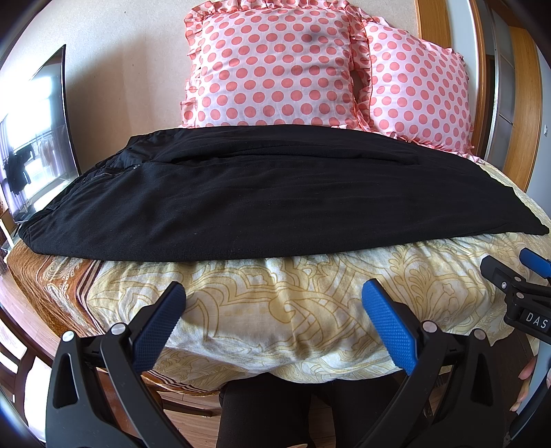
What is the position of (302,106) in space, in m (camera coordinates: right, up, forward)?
(0.066, 0.281, 0.444)

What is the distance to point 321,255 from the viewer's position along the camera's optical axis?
0.461 feet

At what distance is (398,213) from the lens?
175 mm

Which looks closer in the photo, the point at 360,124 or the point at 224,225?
the point at 224,225

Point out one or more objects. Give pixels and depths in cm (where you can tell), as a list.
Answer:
- pants (241, 200): 19.4 cm
- screen (34, 137)
- bed (310, 304): 10.8 cm

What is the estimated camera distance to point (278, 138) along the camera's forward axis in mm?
303

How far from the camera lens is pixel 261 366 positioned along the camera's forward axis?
0.354 feet

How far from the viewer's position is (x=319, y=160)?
0.911 ft

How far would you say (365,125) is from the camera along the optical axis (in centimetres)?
44.9

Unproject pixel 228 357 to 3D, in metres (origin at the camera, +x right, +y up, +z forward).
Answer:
(-0.027, -0.077, 0.103)

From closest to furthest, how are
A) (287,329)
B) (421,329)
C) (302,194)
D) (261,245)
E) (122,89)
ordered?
(421,329) < (287,329) < (261,245) < (302,194) < (122,89)

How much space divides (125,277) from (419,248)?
0.727ft

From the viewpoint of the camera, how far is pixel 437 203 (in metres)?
0.19

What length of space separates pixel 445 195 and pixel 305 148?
0.681ft

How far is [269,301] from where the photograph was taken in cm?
11.0

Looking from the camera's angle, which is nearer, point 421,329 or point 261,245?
point 421,329

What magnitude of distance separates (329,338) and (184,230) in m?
0.12

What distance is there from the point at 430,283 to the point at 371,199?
0.11m
